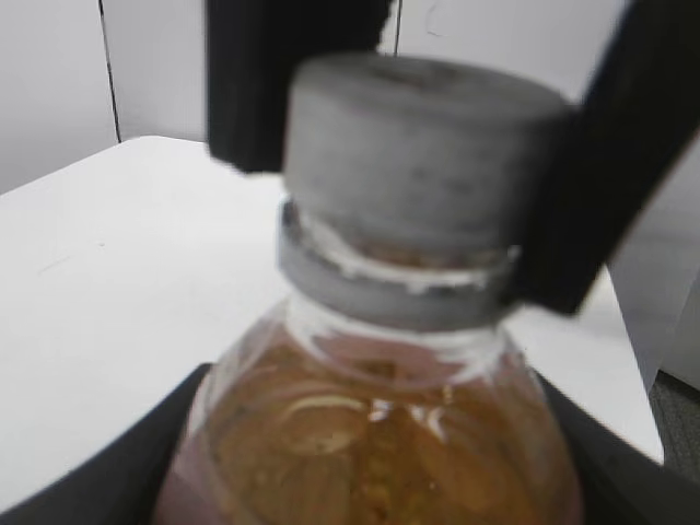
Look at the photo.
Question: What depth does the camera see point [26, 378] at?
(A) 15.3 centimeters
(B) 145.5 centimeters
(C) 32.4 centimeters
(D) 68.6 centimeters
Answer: C

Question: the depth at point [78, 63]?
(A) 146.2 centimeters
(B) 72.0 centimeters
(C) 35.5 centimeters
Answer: B

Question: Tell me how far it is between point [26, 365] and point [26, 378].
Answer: 1.2 centimeters

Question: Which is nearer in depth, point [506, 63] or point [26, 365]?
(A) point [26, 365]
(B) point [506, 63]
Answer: A

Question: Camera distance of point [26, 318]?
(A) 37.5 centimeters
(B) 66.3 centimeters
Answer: A

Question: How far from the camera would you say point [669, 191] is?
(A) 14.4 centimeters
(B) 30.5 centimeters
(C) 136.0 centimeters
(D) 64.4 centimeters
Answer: D

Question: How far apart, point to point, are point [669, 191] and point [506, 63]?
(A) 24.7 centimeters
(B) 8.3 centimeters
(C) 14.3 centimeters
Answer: A

